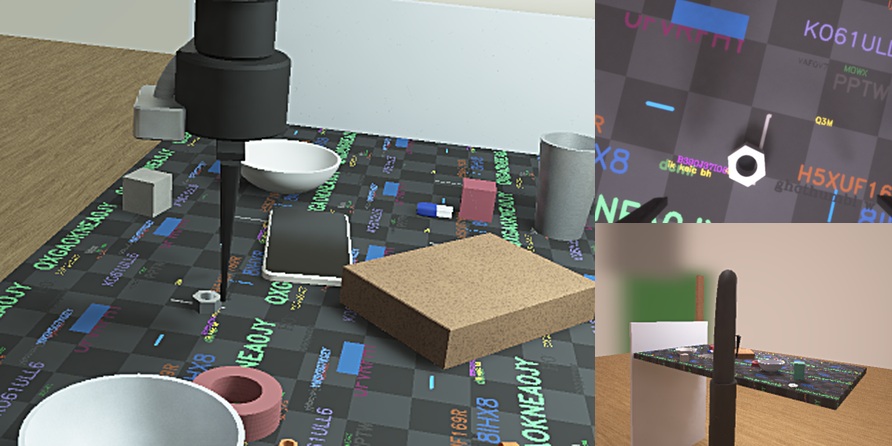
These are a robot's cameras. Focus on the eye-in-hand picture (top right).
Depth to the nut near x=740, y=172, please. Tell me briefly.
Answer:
0.126 metres.
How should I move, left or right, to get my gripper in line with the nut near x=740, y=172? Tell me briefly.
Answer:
Left, I think.
